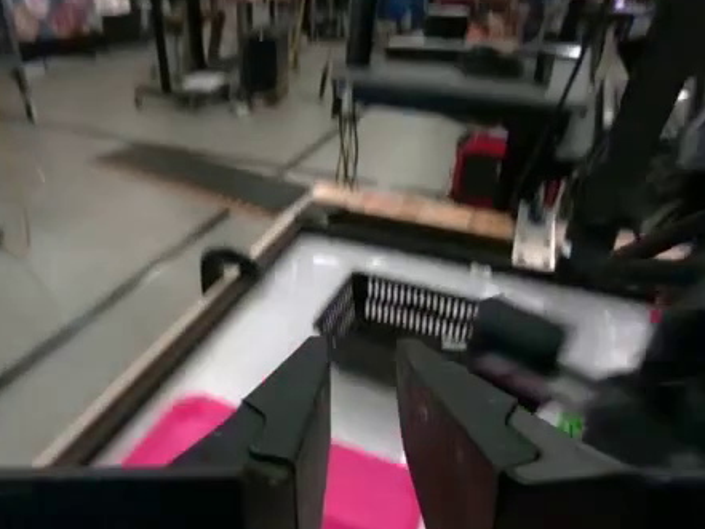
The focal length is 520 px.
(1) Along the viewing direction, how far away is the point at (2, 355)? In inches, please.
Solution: I'd say 66 in.
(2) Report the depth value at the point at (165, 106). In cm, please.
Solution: Its depth is about 426 cm.
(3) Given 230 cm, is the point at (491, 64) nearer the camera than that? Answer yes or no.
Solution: yes
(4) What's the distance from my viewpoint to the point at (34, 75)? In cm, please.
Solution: About 494 cm.
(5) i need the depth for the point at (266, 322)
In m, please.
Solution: About 0.55 m.
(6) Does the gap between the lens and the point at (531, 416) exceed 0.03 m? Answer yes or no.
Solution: yes
